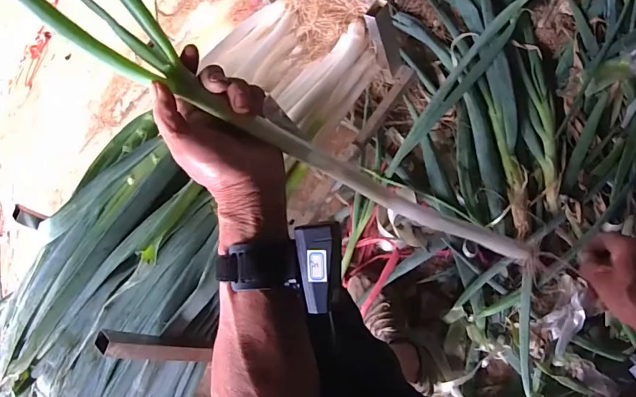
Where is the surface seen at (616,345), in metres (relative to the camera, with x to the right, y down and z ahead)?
(0.533, 0.279, 0.636)

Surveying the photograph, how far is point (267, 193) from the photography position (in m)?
0.348

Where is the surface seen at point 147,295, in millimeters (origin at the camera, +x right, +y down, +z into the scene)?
(-248, 136, 586)

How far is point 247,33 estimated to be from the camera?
30.46 inches

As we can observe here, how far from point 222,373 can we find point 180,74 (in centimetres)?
24.4

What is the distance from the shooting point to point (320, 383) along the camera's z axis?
0.352 m

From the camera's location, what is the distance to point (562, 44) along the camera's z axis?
0.806 metres

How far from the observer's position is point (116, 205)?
0.632 m

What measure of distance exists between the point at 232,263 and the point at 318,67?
468 mm

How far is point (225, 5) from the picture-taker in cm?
130.8

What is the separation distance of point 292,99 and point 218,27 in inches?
29.87

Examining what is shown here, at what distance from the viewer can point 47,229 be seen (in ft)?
2.017

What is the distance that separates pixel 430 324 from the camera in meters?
0.800

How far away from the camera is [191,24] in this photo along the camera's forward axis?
4.410 feet

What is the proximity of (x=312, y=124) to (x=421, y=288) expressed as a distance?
0.384m

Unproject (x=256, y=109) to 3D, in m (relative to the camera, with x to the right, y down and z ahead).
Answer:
(-0.054, -0.075, 0.370)

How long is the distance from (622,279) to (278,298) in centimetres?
32.4
